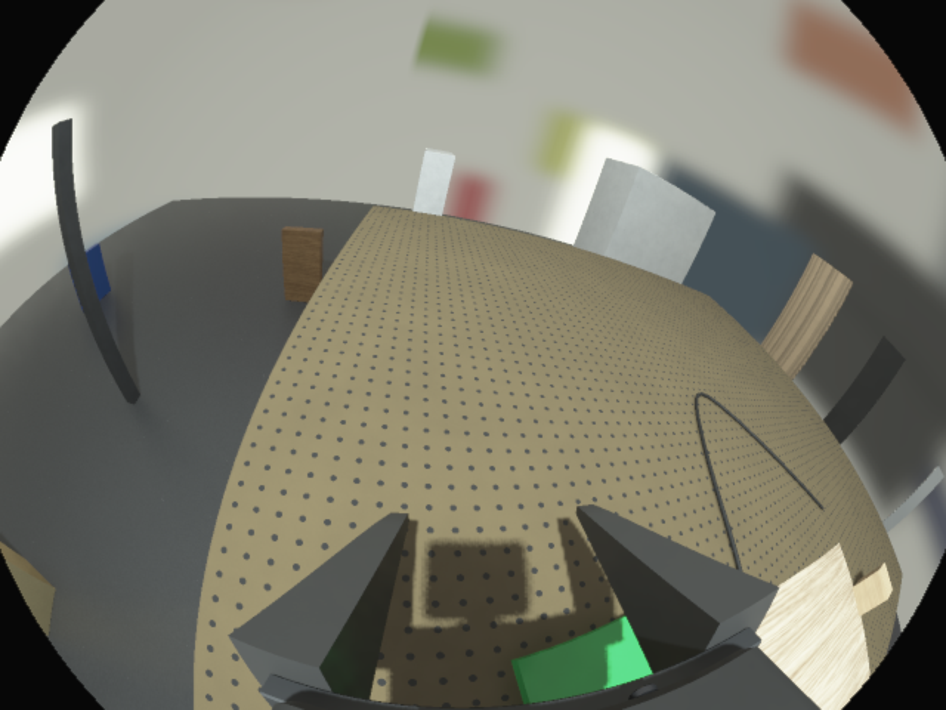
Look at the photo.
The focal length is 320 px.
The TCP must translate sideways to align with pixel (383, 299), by 8.7 cm left.
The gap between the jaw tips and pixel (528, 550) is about 4.1 cm.
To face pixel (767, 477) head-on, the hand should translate 29.5 cm right and 6.0 cm down.
